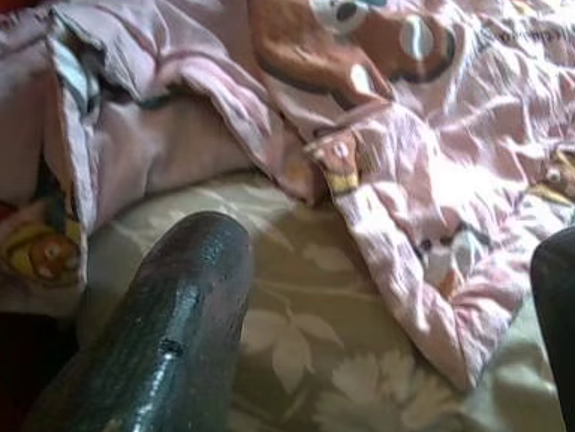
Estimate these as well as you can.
Query: Say whether the point at (440,132) sits closer to the lens than the point at (196,219) does. Answer yes or no.
Result: no
Query: How far does the blanket at (466,117) lie from the point of view of this shot?
Result: 61cm
Query: I want to know how far the point at (165,147) is from the camera.
Result: 53cm
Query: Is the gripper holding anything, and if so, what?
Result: No, it isn't holding anything
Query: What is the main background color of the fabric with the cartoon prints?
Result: Light pink
Query: From this vantage point, how far off is the point at (363,198)?
Result: 48cm
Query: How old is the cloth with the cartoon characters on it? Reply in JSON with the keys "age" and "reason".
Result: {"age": null, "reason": "The photo can't show how old the cloth is."}
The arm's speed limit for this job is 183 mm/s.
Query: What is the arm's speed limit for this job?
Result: The arm's speed limit for this job is 183 mm/s.
